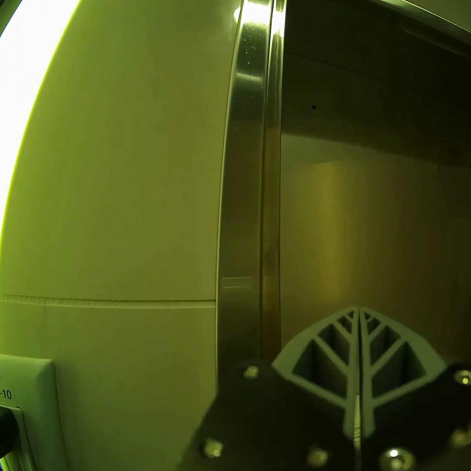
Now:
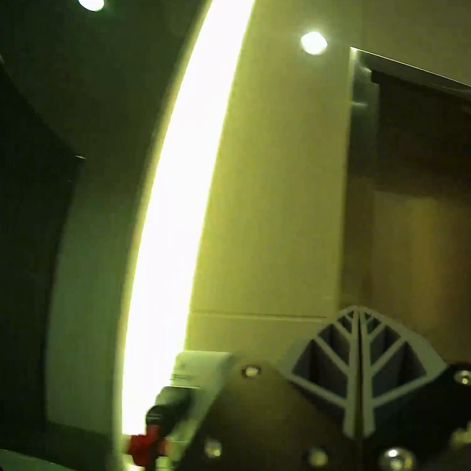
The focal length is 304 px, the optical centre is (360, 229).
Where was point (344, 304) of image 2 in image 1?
[236, 279]
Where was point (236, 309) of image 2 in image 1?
[64, 295]
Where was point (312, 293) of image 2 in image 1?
[183, 266]
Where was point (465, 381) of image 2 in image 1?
on the gripper
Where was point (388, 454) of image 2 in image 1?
on the gripper
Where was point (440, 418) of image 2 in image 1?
on the gripper
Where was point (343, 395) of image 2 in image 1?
on the gripper
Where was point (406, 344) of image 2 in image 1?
on the gripper
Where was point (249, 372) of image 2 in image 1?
on the gripper
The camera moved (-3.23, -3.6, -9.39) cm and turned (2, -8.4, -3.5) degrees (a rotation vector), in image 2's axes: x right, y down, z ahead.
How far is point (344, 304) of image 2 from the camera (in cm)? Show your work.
Match in image 1: (236, 279)
Lens distortion: small
With the camera's turn undone = (236, 279) rotated by (-2, 8.4, 3.5) degrees = (282, 281)
Parallax in x = 282 - 344 = -62 px
Pixels from centre = 282 - 360 = -78 px
Depth = (focal length · move right - pixels from centre · move ahead) / parallax = (304 · (-3.23) - (-78) · (-9.39)) / (-62) = (-981.92 - 732.42) / (-62) = -1714.34 / (-62) = 27.7 cm
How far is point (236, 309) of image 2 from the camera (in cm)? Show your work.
Match in image 1: (64, 295)
Lens distortion: too large to triangulate
Depth by eye ≈ 24.4 cm
